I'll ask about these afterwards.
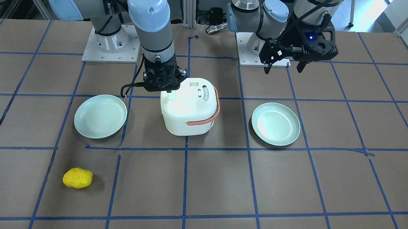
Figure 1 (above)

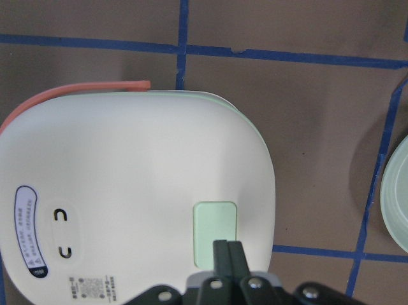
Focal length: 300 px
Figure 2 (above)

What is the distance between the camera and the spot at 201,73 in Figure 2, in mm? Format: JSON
{"answer_mm": 339}
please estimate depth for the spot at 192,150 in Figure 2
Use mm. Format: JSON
{"answer_mm": 169}
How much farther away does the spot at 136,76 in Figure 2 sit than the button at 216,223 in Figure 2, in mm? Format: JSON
{"answer_mm": 164}
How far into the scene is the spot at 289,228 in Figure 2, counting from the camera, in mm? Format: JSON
{"answer_mm": 381}
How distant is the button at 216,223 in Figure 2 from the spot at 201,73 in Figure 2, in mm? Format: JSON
{"answer_mm": 209}
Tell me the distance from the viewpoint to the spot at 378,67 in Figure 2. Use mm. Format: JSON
{"answer_mm": 329}
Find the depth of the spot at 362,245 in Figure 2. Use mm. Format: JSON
{"answer_mm": 382}
